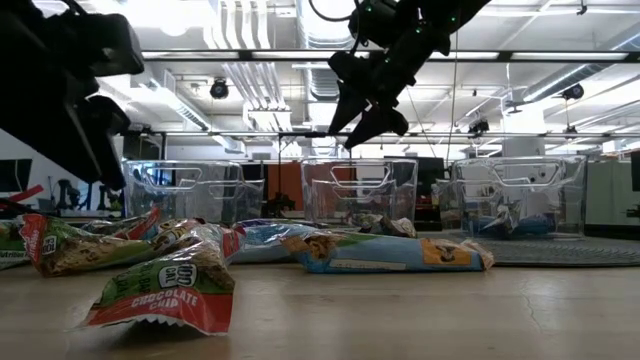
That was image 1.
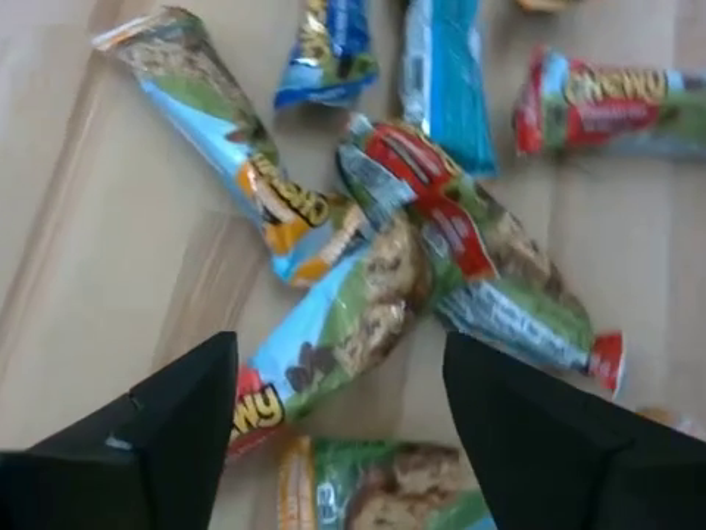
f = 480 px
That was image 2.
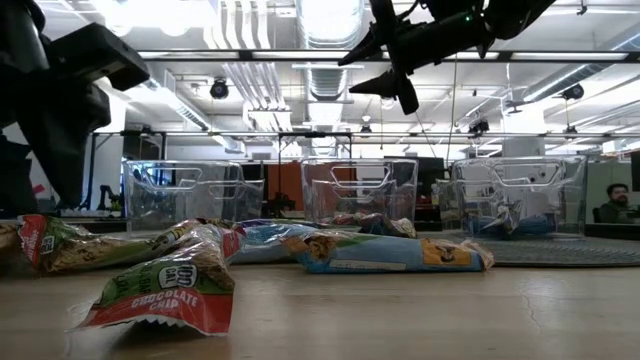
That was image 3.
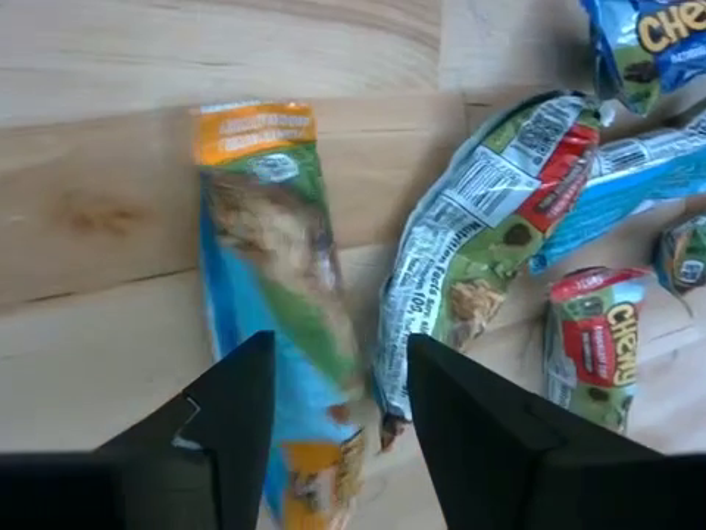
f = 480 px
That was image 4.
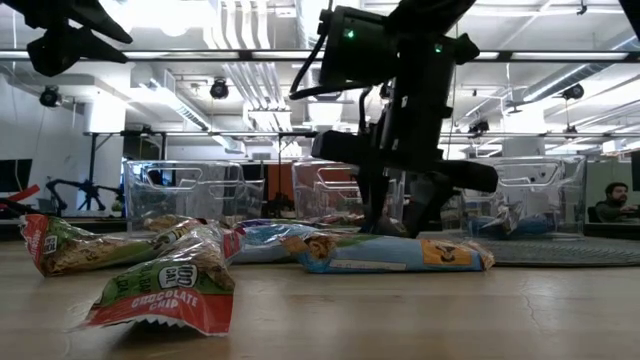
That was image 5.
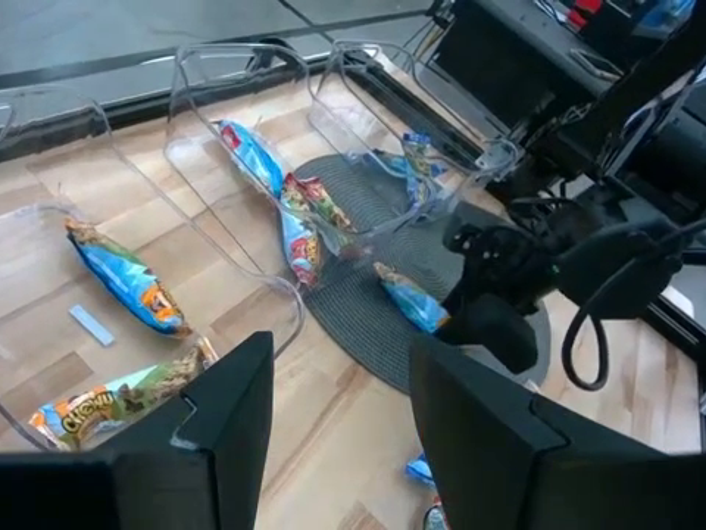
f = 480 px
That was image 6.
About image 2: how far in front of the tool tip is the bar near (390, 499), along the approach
1.2 cm.
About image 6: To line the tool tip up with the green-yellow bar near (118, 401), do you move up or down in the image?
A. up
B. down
B
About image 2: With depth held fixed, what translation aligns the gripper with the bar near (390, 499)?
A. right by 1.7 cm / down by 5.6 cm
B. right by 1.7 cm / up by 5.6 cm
A
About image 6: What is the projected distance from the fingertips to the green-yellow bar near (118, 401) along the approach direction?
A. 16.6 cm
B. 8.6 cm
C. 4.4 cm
A
